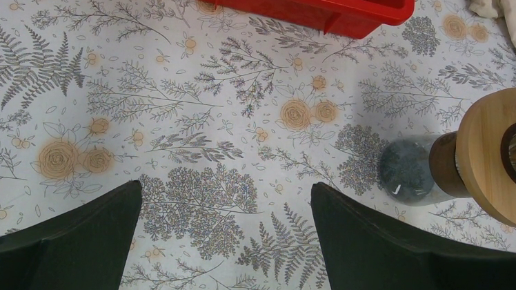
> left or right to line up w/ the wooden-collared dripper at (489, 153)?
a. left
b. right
b
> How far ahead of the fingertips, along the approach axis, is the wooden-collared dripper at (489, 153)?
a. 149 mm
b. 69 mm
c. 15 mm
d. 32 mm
b
